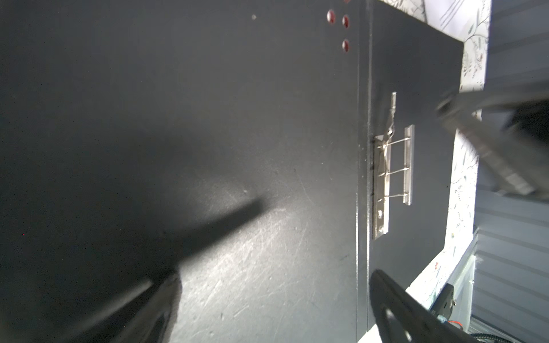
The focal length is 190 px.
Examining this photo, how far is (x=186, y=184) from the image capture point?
94 mm

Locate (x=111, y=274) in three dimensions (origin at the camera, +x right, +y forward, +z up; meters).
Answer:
(-0.069, 0.082, -0.041)

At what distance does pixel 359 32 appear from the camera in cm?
15.0

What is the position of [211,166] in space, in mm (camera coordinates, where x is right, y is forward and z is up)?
(-33, 100, 3)

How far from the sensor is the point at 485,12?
0.326 m

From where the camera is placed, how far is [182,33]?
8.6 cm

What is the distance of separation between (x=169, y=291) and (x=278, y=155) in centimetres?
8.4

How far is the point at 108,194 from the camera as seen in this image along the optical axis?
0.257ft

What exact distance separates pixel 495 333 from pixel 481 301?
85 mm

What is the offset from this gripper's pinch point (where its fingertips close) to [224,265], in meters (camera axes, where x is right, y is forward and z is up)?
(-0.028, 0.016, 0.000)

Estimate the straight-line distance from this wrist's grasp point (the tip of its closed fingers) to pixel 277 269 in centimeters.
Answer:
4.0

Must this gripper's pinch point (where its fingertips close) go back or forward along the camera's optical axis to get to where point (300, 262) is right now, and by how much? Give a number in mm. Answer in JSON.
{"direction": "forward", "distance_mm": 50}

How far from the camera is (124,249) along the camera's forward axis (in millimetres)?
83

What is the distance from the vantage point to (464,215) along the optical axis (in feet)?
1.300

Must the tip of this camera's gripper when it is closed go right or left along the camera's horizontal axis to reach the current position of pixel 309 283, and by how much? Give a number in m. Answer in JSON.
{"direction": "right", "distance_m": 0.028}

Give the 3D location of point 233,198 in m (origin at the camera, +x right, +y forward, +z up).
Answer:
(-0.023, 0.108, -0.014)

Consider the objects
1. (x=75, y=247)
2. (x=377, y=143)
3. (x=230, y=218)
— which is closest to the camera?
(x=75, y=247)

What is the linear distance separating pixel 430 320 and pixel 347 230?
107 mm

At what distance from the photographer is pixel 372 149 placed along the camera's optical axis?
0.578ft

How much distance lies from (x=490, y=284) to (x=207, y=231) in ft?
2.498

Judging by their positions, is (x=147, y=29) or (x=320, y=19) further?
(x=320, y=19)

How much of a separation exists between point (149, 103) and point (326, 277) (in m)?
0.168

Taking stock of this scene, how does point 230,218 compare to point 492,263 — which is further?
point 492,263

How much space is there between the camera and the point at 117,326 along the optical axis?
6.2 cm

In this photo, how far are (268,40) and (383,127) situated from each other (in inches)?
5.23

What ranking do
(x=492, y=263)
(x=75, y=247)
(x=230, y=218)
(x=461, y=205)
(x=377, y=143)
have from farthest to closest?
(x=492, y=263) → (x=461, y=205) → (x=377, y=143) → (x=230, y=218) → (x=75, y=247)

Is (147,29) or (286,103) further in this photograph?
(286,103)
